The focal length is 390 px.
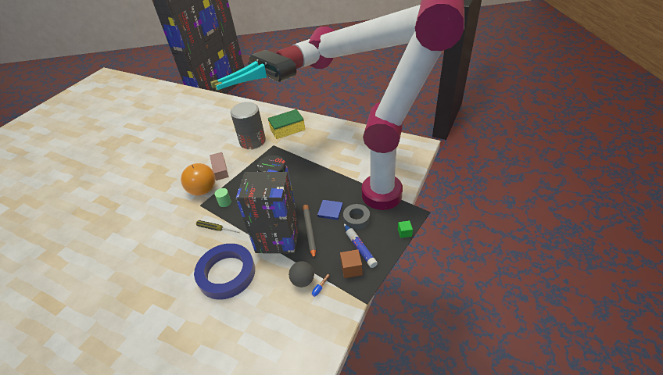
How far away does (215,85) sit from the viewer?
0.78 meters

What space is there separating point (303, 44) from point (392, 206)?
0.41 m

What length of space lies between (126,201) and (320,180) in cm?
48.1

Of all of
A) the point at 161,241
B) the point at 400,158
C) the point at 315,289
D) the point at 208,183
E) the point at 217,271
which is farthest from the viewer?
the point at 400,158

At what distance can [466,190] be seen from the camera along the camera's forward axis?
2.10 metres

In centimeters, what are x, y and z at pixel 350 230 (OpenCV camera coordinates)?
(4.0, 9.1, 81.0)

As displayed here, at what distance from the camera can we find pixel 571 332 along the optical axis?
4.971ft

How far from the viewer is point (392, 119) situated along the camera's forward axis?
71.1 centimetres

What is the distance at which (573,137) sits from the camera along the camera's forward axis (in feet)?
7.70

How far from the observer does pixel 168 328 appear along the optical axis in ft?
2.31

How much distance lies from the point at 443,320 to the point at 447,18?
1.33 m

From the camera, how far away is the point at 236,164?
1021 millimetres

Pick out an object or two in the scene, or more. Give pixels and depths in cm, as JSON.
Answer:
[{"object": "marker", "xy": [360, 247], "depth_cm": 77.9}, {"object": "tile", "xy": [330, 209], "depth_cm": 86.9}, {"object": "sponge", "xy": [286, 123], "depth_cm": 106.8}]

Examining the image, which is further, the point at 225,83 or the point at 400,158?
the point at 400,158

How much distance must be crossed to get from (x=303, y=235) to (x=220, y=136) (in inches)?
18.08

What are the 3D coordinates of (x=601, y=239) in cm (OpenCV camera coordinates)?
(126.4, 24.3, 181.1)

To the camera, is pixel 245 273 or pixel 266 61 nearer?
pixel 245 273

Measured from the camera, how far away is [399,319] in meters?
1.60
